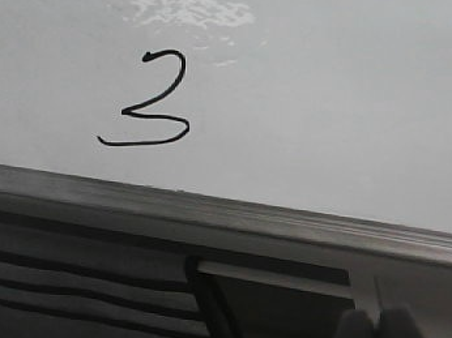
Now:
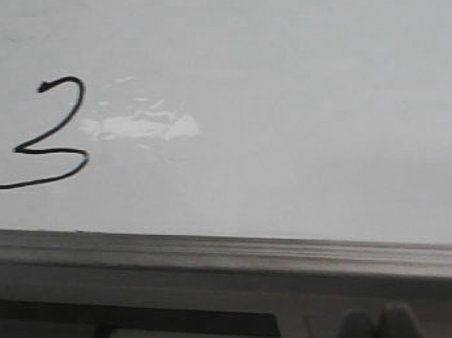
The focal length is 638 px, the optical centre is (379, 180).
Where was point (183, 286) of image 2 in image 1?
[269, 245]
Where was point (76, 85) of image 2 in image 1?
[178, 58]
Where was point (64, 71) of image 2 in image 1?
[167, 43]
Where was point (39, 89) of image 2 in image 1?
[144, 58]
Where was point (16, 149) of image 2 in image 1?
[123, 111]
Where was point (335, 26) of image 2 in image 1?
[427, 30]
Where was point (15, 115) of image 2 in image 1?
[123, 80]
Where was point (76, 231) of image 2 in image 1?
[178, 191]
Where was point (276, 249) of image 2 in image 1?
[356, 229]
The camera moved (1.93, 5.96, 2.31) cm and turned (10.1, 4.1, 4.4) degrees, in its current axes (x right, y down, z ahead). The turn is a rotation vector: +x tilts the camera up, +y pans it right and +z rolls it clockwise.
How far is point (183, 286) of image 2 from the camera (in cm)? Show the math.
Match in image 1: (269, 245)
Lens distortion: small
With the camera's turn undone = (269, 245) rotated by (-10.1, -4.1, -4.4) degrees = (226, 374)
Disparity in y = 374 - 286 = 88 px
Pixels from centre = 374 - 180 = 194 px
Depth = (focal length * move down - pixels from centre * move ahead) / disparity = (638 * 5.96 - 194 * 2.31) / 88 = (3802.48 - 448.14) / 88 = 3354.34 / 88 = 38.1 cm
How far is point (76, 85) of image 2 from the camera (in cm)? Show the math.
Match in image 1: (178, 58)
Lens distortion: small
With the camera's turn undone = (178, 58) rotated by (-10.1, -4.1, -4.4) degrees = (126, 188)
Disparity in y = 188 - 85 = 103 px
Pixels from centre = 188 - 180 = 8 px
Depth = (focal length * move down - pixels from centre * move ahead) / disparity = (638 * 5.96 - 8 * 2.31) / 103 = (3802.48 - 18.48) / 103 = 3784 / 103 = 36.7 cm
